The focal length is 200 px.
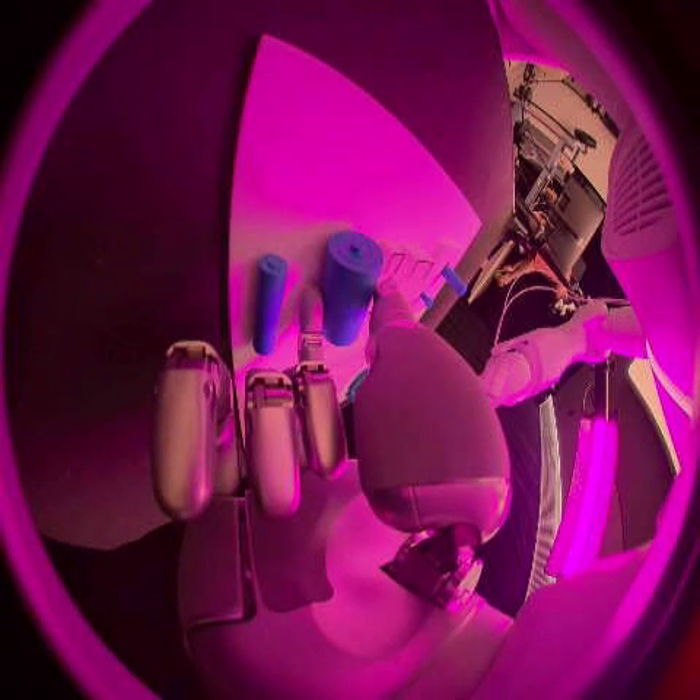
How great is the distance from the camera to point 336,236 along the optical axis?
108 mm

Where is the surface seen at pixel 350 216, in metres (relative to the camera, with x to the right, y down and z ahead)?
(0.003, -0.064, 0.108)

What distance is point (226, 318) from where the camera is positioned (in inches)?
3.87

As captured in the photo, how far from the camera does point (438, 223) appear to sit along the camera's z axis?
178mm

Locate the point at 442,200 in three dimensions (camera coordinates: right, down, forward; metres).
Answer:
(0.094, -0.115, 0.156)

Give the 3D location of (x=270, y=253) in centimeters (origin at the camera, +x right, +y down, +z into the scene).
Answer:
(-3.8, -3.9, 9.0)

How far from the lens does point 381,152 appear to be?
8.8cm

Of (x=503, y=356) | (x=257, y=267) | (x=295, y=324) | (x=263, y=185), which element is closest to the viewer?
(x=263, y=185)

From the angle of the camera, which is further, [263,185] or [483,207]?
[483,207]

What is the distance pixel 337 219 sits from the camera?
104 millimetres

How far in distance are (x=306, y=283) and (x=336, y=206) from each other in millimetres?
44

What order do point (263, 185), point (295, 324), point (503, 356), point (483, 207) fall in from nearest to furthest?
point (263, 185)
point (295, 324)
point (483, 207)
point (503, 356)

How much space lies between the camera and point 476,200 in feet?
0.676

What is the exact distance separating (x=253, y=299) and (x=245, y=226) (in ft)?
0.118

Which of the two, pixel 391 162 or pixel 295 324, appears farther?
pixel 295 324

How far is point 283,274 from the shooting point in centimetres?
8.6

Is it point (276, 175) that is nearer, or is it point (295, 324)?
point (276, 175)

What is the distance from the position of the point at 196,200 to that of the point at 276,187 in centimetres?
3.4

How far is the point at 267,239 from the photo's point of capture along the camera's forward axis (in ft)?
0.277

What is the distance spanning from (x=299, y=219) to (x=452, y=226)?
0.686ft

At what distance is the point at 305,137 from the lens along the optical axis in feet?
0.204

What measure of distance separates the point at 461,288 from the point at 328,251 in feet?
0.750

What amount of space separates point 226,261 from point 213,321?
0.031 meters
